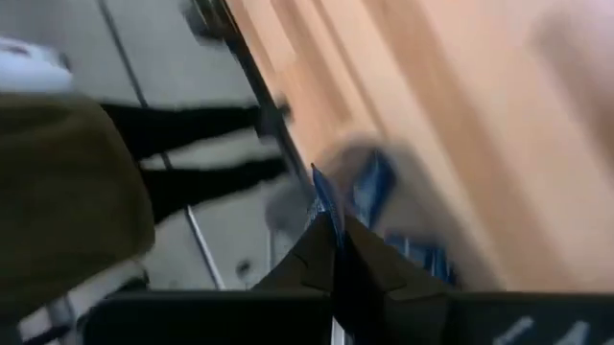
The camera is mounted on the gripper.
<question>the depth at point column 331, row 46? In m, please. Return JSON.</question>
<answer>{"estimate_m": 0.314}</answer>
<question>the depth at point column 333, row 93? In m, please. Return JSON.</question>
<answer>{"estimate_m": 0.322}</answer>
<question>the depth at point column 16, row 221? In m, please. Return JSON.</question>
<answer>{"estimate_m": 0.520}</answer>
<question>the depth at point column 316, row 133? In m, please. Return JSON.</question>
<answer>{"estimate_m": 0.340}</answer>
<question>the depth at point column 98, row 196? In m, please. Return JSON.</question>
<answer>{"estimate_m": 0.632}</answer>
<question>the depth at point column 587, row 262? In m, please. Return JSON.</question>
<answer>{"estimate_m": 0.226}</answer>
